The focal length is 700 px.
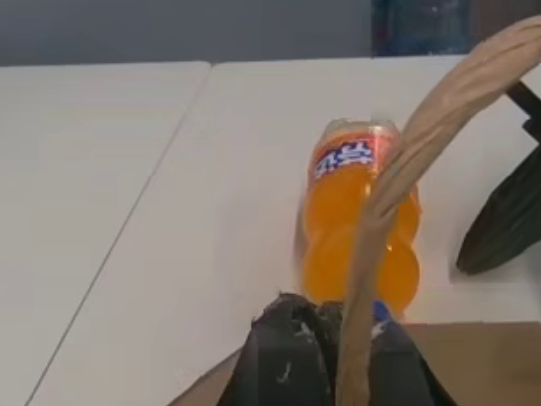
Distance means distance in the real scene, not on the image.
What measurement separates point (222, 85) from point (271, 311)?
20.05 inches

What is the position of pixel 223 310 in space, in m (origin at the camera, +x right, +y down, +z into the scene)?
(-0.025, 0.057, 0.362)

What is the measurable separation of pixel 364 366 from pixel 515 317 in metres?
0.281

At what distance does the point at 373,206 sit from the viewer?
0.066 meters

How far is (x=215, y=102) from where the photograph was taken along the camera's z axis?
562 mm

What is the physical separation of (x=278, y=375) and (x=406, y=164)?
0.025 meters

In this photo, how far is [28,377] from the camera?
0.334 metres

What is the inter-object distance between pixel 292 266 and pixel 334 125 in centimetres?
8.3

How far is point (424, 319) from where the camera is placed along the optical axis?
0.334 metres

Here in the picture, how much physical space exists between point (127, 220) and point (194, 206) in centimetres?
4.3

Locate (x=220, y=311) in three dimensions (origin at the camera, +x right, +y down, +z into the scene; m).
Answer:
(-0.026, 0.058, 0.361)

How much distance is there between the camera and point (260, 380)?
69 millimetres

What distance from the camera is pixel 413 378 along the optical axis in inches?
2.75

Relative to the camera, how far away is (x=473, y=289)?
34.5 centimetres

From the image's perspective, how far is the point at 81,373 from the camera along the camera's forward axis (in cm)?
33.3

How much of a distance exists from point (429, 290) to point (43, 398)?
19.7 centimetres

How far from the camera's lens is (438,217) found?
0.398 m

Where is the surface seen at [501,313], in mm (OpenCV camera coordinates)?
(110, 53, 329)
